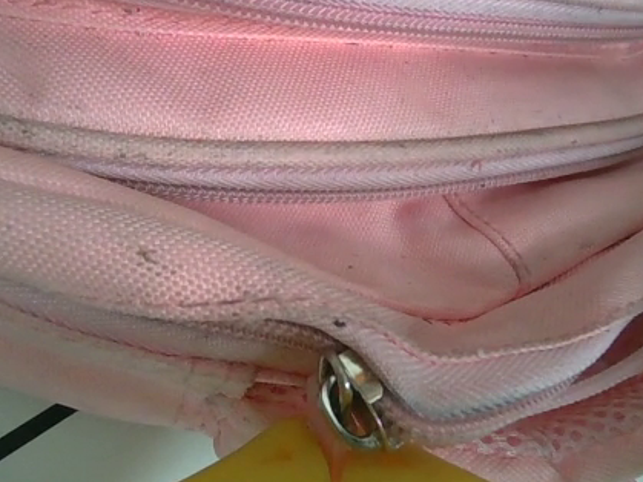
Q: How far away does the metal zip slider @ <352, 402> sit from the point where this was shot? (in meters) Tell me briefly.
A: The depth of the metal zip slider @ <352, 402> is 0.076 m.
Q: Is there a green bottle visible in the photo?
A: No, there is no green bottle visible in the photo.
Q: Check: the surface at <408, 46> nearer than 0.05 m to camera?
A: No.
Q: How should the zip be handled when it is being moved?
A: Pull gently along the zip track.
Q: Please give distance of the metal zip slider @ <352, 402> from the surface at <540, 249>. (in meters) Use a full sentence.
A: The real-world distance between the metal zip slider @ <352, 402> and the surface at <540, 249> is approximately 0.050 m.
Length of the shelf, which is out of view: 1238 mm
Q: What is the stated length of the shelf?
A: The stated length of the shelf is 1238 mm.
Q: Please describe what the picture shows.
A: The picture shows a close-up of a worn, slightly stained pink fabric bag with several zips, with a metal zip pull next to yellow gripper fingers at the bottom edge.
